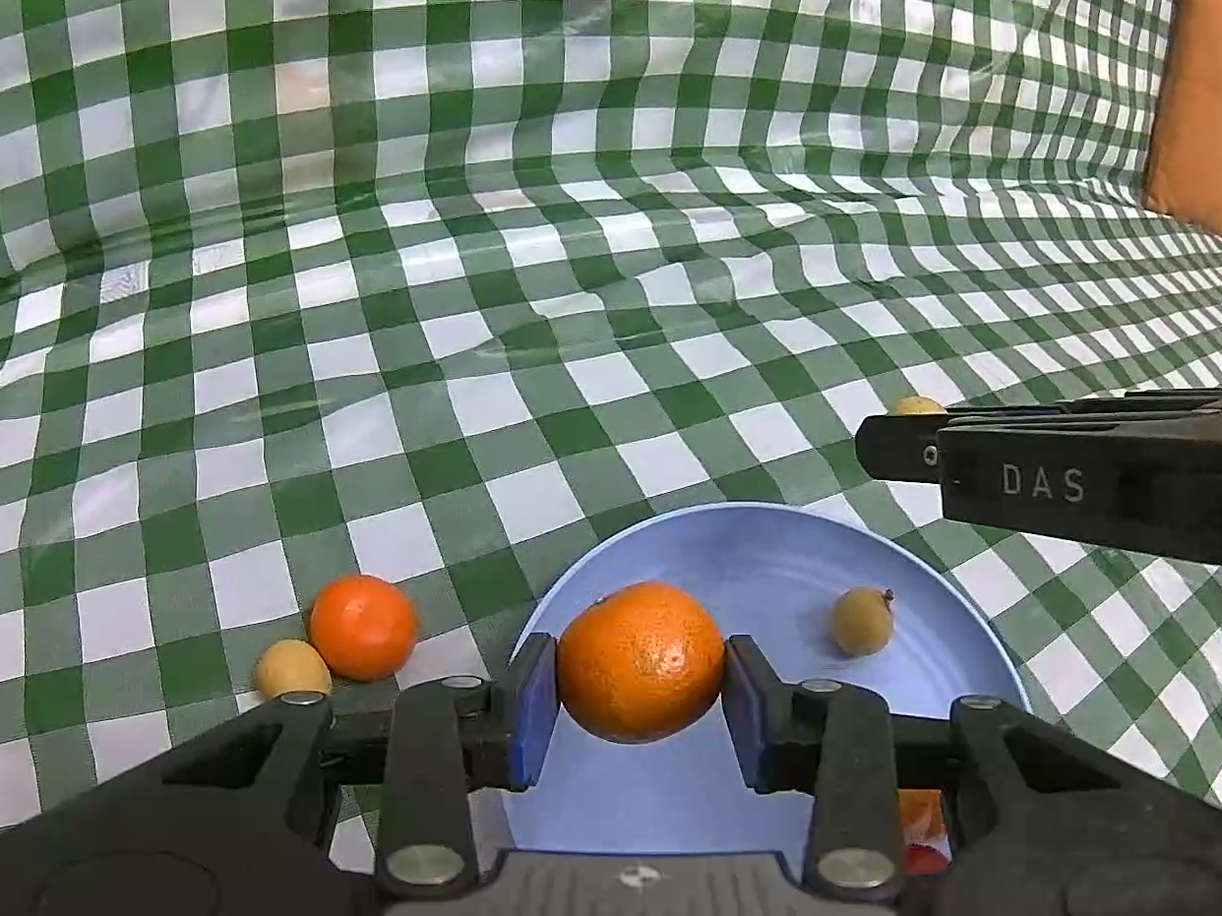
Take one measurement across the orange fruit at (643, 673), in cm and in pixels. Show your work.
Actual size: about 2.9 cm
Edge pixels: (602, 600), (676, 730)
Size in the image = sqrt((676 - 602)^2 + (730 - 600)^2) = 150 px
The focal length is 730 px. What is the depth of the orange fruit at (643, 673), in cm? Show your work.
Distance = focal length * actual size / size in the image = 730 * 2.9 / 150 = 14.1 cm
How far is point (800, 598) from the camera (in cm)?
29.0
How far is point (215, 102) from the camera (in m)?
0.330
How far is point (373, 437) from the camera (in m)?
0.307
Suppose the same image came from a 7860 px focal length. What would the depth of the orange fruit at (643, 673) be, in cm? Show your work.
Distance = focal length * actual size / size in the image = 7860 * 2.9 / 150 = 152.0 cm
